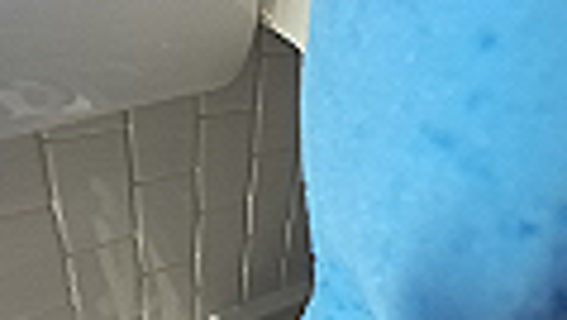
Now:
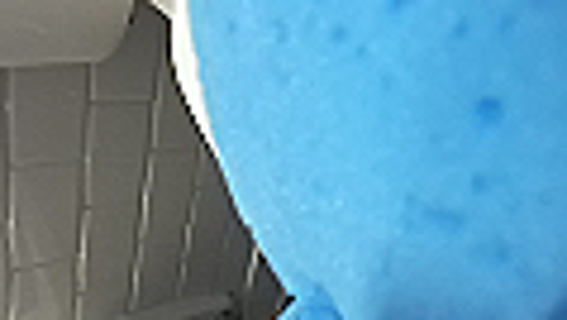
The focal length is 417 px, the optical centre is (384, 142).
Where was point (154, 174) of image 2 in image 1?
[259, 176]
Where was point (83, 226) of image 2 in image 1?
[197, 230]
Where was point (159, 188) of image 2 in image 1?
[263, 189]
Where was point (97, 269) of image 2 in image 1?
[211, 268]
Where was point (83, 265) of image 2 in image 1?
[199, 263]
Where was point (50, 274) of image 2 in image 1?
[171, 277]
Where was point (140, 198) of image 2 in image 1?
[245, 199]
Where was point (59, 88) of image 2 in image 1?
[172, 104]
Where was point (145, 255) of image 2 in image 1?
[251, 252]
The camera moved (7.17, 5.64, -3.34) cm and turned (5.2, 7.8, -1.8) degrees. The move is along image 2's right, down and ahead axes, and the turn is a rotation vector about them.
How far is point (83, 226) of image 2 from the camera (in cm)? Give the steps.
Same point in image 1: (197, 230)
Lens distortion: small
Corrected for the turn = (197, 230) rotated by (-5.2, -7.8, 1.8) degrees = (114, 271)
Parallax in y = 271 − 226 = 45 px
Pixels from centre = 271 − 142 = 129 px
Depth = (focal length × move down − pixels from centre × move ahead) ÷ parallax = (417 × 5.64 − 129 × (-3.34)) ÷ 45 = (2351.88 − (-430.86)) ÷ 45 = 2782.74 ÷ 45 = 61.8 cm
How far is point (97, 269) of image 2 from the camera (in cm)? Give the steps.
Same point in image 1: (211, 268)
Lens distortion: small
Corrected for the turn = (211, 268) rotated by (-5.2, -7.8, 1.8) degrees = (128, 314)
Parallax in y = 314 − 269 = 45 px
Pixels from centre = 314 − 142 = 172 px
Depth = (focal length × move down − pixels from centre × move ahead) ÷ parallax = (417 × 5.64 − 172 × (-3.34)) ÷ 45 = (2351.88 − (-574.48)) ÷ 45 = 2926.36 ÷ 45 = 65.0 cm
